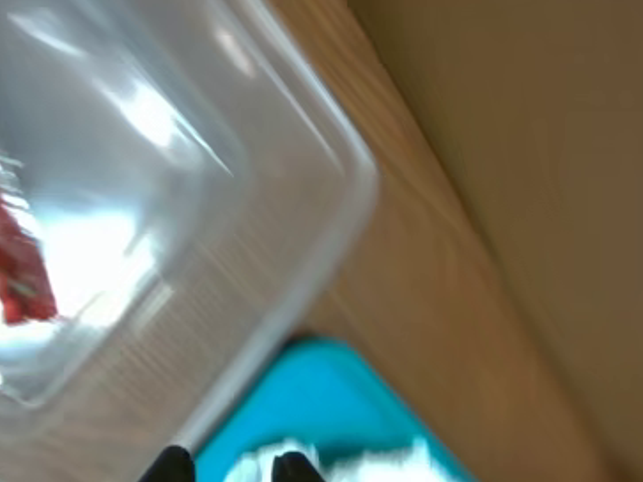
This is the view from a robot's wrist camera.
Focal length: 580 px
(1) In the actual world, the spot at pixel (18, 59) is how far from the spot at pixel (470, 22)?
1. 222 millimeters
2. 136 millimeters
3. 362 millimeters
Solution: 1
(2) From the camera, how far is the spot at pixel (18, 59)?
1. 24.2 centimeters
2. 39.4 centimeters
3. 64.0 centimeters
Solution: 1
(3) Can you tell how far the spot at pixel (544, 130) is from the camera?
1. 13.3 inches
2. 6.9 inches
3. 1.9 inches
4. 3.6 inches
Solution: 1
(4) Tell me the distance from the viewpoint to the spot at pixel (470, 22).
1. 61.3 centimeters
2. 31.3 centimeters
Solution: 2
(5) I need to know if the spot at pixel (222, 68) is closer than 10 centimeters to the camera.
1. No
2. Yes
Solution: 1
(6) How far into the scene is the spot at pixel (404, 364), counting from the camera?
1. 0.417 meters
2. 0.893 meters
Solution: 1
